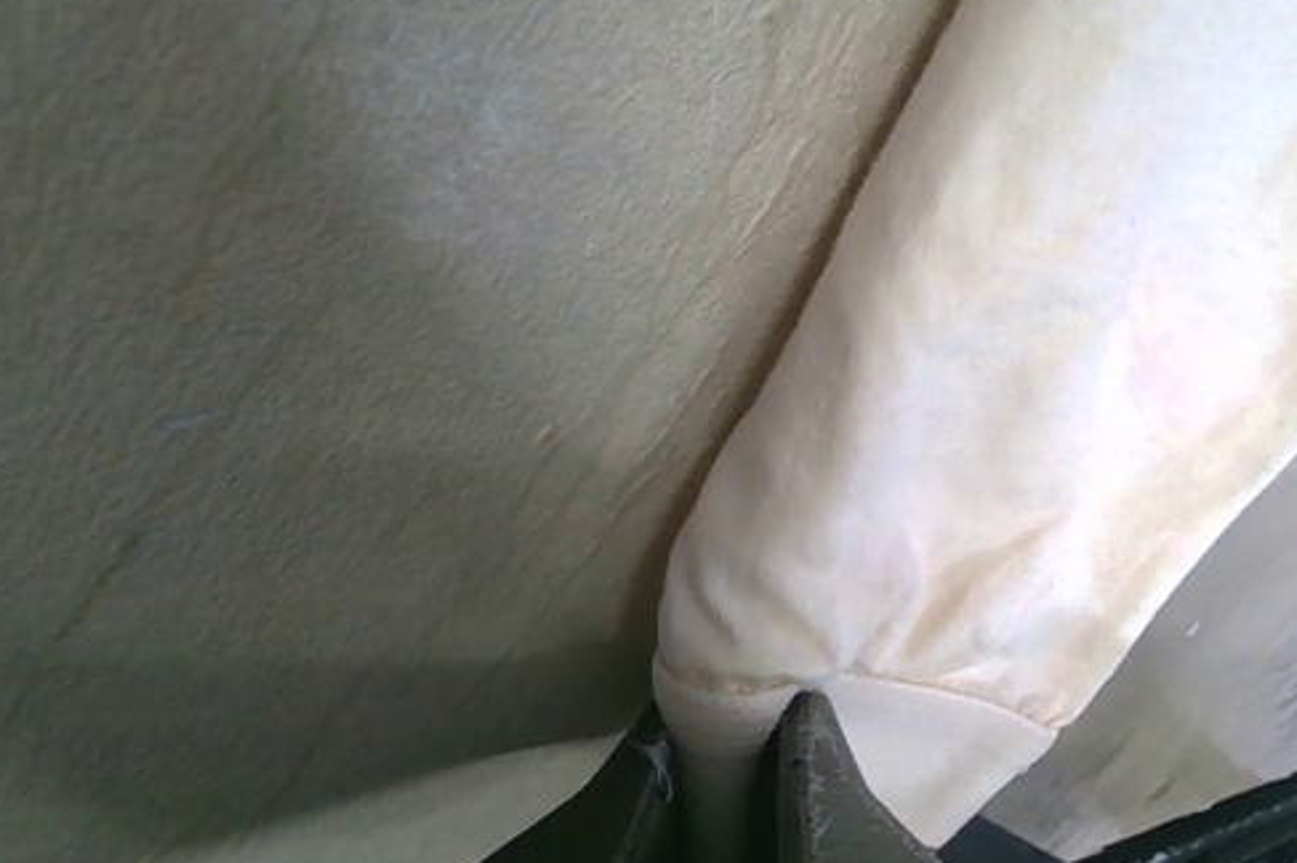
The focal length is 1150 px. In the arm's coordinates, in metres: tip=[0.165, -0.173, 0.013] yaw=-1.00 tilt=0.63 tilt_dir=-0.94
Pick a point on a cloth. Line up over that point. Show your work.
Cloth: at (1261, 73)
Going straight down, the gripper lands at: (708, 667)
Gap right in the picture ≈ 0.058 m
Gap up in the picture ≈ 0.073 m
Picture right, in the arm's axes = (cos(yaw), sin(yaw)) = (cos(-1.00), sin(-1.00)) = (0.540, -0.841)
Picture up, in the arm's axes = (-sin(yaw), cos(yaw)) = (0.841, 0.540)
Move = gap right × picture right + gap up × picture up = 0.058 × (0.540, -0.841) + 0.073 × (0.841, 0.540) = (0.093, -0.009) m
Goal = tip + move = (0.165, -0.173) + (0.093, -0.009) = (0.258, -0.182) m
Distance to move = √(0.093² + (-0.009)²) = 0.093 m
Already lined up (within 0.02 m)? 0.093 ≥ 0.02, so no
